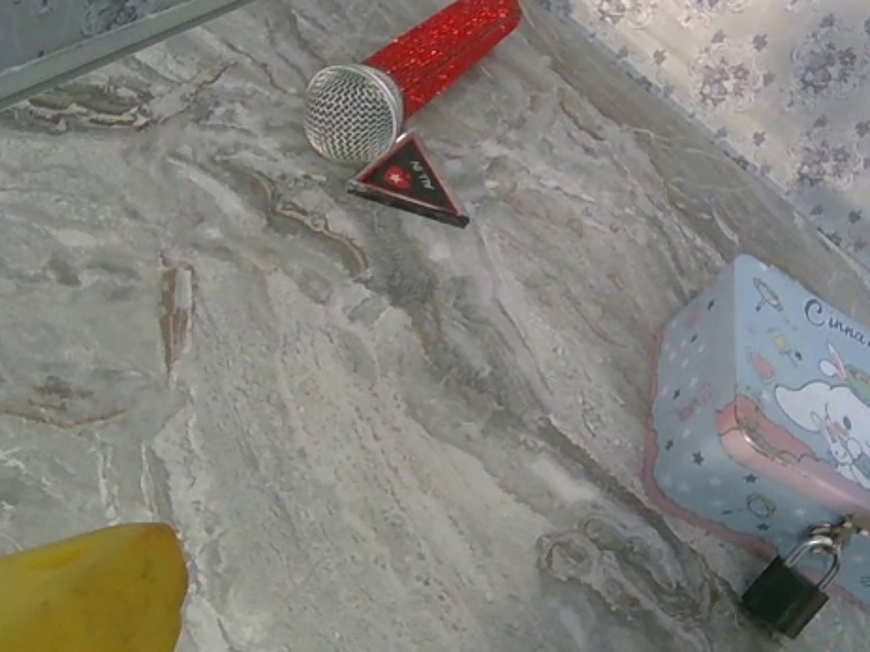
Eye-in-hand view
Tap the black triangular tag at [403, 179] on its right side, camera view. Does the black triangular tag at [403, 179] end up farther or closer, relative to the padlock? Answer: farther
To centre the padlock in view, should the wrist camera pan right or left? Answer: right
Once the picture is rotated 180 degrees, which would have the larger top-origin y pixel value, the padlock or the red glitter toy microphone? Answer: the red glitter toy microphone
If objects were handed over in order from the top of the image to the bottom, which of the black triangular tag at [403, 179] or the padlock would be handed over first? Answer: the black triangular tag
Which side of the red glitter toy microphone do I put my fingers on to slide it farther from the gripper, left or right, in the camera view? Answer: right
